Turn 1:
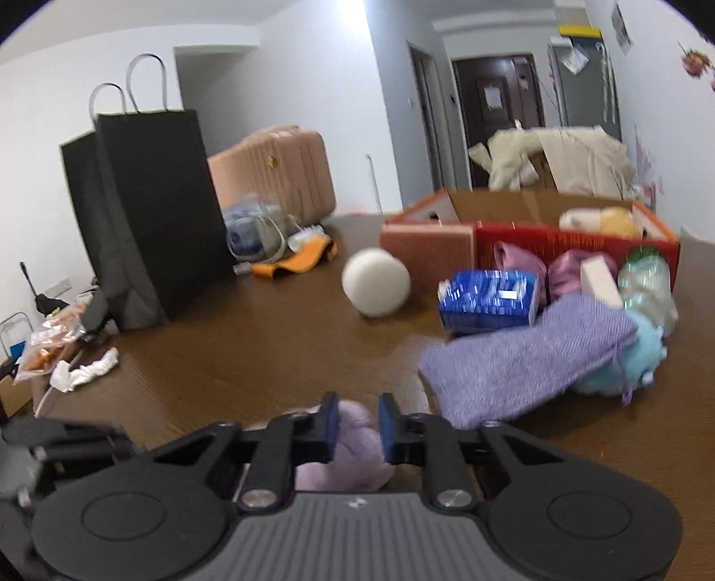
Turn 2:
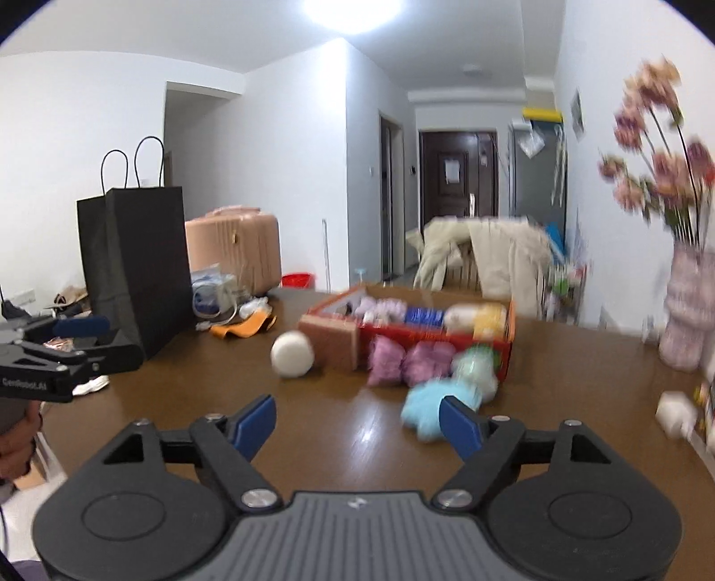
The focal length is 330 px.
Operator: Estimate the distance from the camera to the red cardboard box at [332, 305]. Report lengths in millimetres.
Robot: 618
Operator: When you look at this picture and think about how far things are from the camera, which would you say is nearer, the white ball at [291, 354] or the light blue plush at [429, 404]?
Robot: light blue plush
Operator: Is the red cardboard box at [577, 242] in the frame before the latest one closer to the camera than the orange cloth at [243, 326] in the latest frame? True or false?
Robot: true
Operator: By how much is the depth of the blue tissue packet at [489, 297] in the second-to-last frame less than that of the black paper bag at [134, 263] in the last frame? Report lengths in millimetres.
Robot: 261
